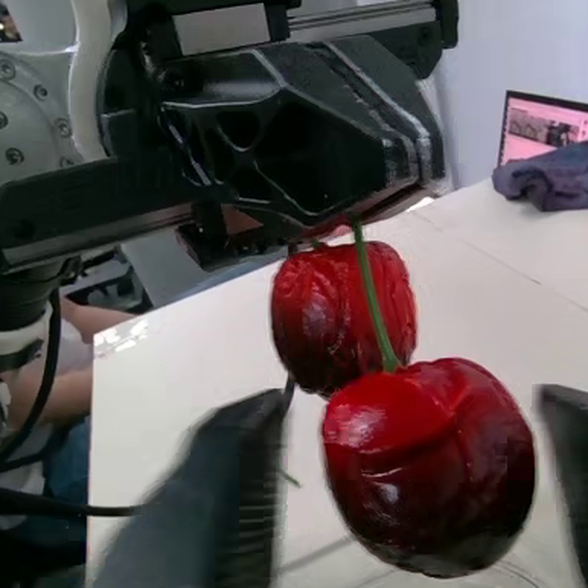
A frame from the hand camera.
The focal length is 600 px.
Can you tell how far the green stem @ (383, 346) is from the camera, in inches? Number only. 4.0
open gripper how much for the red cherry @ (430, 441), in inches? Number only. 1.2
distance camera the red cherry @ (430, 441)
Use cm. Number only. 7.9
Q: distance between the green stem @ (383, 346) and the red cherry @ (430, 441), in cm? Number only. 2.6
